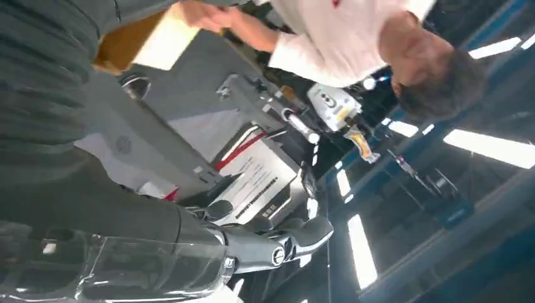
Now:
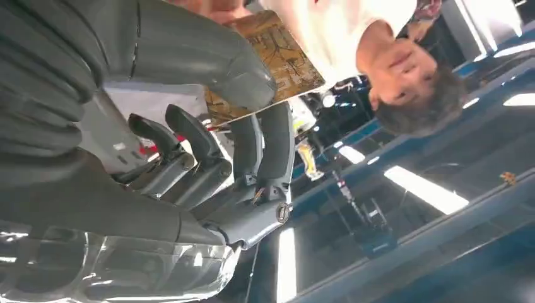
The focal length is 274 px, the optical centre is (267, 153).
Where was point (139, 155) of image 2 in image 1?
[214, 173]
